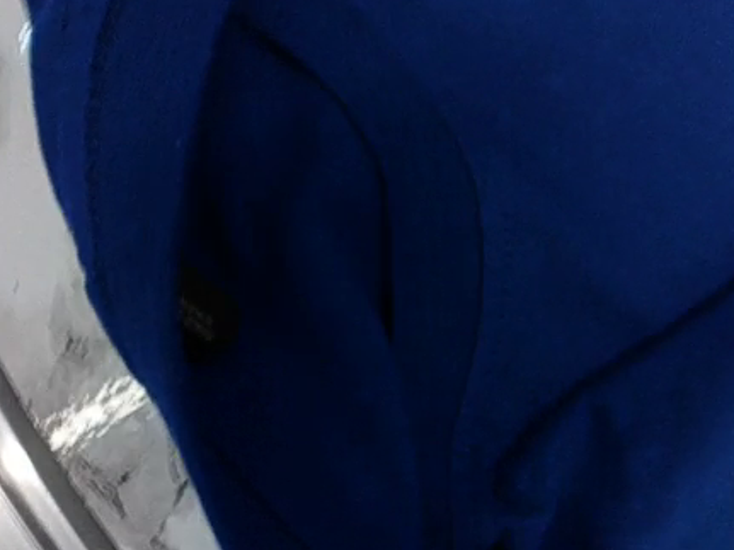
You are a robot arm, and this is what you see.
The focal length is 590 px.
please estimate depth for point column 269, row 527
(Unit: cm)
8.8 centimeters.

How far apart, point to point, are point column 482, row 446 and point column 125, row 261 (cm)?
7.3 centimeters.

Less than 4 centimeters from the camera: is that where point column 482, row 446 is?
No.

Work out how far point column 583, row 203 is from the camera's viewpoint. (Unit: cm)
9.8 centimeters.

What distance separates point column 676, row 428 from point column 554, row 22 (cm)?
7.8 centimeters.

Give me the depth of point column 676, row 428. (Unit: cm)
9.7 centimeters.

From this vantage point, how far off is point column 554, row 22 (cm)?
9.4 centimeters.

